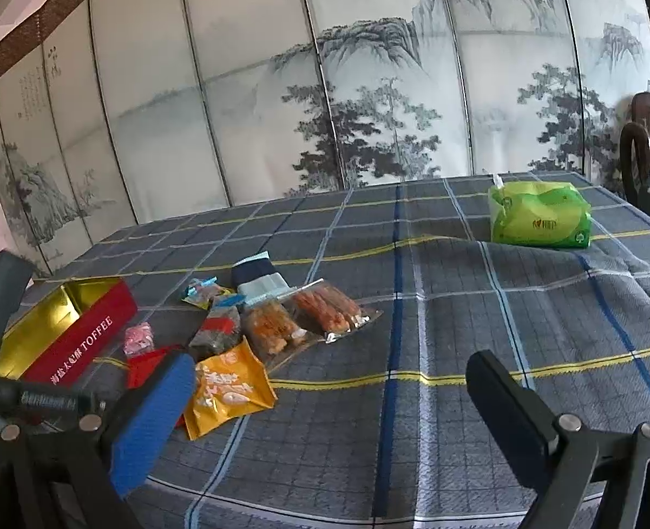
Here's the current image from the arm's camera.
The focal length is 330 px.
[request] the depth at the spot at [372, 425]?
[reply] Looking through the camera, the spot at [372, 425] is about 196 millimeters away.
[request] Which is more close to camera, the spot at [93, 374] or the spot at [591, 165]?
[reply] Of the spot at [93, 374] and the spot at [591, 165], the shallower in depth is the spot at [93, 374].
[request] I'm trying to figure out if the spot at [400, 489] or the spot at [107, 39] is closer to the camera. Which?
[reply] In the depth comparison of the spot at [400, 489] and the spot at [107, 39], the closer one is the spot at [400, 489].
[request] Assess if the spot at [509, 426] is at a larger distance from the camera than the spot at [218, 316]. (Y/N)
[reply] N
